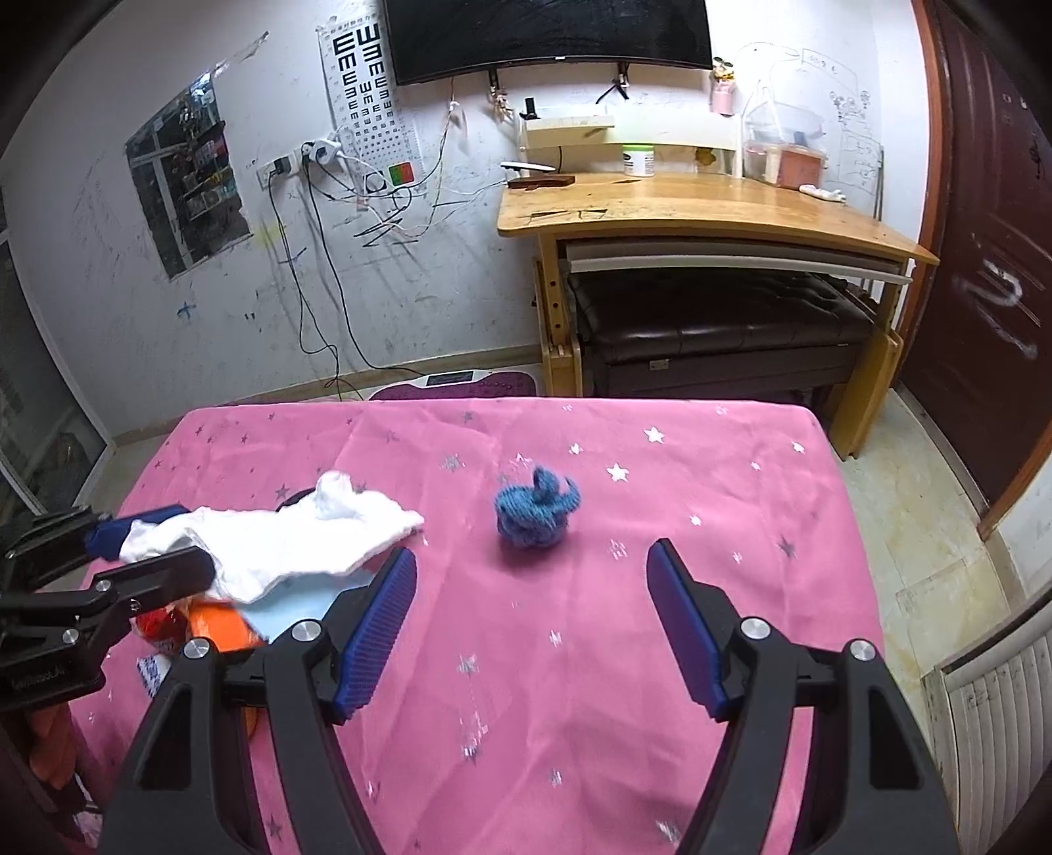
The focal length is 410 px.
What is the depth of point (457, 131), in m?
0.96
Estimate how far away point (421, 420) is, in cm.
25.8
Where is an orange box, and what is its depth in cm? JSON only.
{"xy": [221, 625], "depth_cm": 10.6}
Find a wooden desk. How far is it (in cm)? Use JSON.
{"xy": [691, 211], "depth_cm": 62.4}
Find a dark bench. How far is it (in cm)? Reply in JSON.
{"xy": [717, 323], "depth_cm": 80.6}
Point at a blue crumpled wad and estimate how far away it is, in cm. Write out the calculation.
Pixel: (536, 507)
Edge pixels: (499, 490), (567, 526)
Apparent size = √((567 − 499)² + (526 − 490)²) = 77 px
Real size ≈ 3.4 cm
Distance = focal length × real size / apparent size = 410 × 3.4 / 77 = 18.1 cm
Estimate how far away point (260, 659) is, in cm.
6.5
